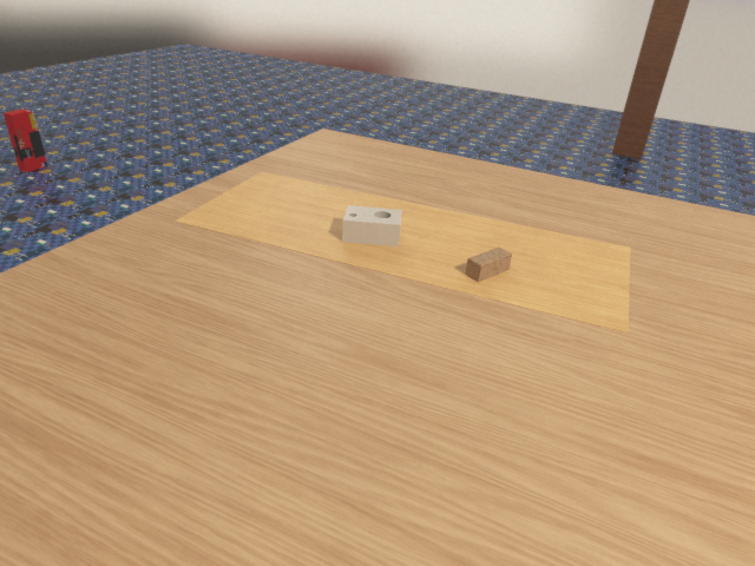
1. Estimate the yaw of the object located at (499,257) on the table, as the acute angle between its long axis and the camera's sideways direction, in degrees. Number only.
38
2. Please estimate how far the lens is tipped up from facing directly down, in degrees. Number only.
59
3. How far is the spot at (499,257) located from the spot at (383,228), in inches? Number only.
6
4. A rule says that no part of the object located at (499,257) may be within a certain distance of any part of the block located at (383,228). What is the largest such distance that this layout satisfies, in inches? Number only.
4
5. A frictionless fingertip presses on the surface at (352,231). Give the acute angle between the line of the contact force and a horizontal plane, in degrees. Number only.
0
